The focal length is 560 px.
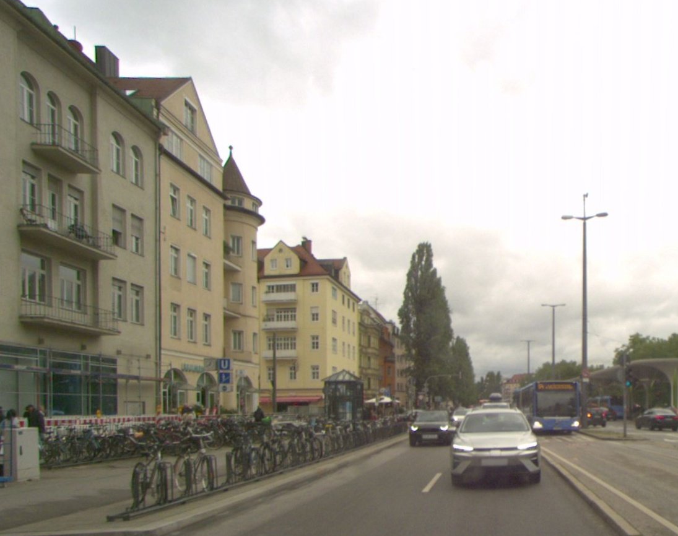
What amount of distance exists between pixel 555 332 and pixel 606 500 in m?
63.7

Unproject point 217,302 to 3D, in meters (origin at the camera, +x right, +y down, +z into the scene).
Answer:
(-8.08, 2.83, 45.45)

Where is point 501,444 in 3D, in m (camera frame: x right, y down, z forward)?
(3.17, 3.37, 10.44)

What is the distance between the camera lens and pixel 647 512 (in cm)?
676

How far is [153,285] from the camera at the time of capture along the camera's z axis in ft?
126

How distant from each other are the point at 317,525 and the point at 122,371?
93.7ft

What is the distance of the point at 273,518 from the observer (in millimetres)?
8847

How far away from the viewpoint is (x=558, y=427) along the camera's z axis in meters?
27.2

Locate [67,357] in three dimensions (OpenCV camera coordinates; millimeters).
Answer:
(-12353, 4678, 31577)

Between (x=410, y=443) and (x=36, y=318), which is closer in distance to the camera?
(x=410, y=443)

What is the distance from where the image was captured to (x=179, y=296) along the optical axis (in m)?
40.9

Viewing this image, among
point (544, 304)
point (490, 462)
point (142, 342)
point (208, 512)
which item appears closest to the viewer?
point (208, 512)

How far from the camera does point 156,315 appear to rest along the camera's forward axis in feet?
125

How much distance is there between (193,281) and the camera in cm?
4309

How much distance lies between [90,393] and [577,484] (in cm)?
2741

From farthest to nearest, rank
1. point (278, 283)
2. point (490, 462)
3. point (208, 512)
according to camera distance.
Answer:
1. point (278, 283)
2. point (490, 462)
3. point (208, 512)

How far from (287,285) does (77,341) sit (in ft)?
154

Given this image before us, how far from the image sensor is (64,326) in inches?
1166

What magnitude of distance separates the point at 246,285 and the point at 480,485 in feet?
133

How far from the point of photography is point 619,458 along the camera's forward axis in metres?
14.5

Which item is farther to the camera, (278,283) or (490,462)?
(278,283)

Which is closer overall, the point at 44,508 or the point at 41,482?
the point at 44,508

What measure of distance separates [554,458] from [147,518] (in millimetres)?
10970
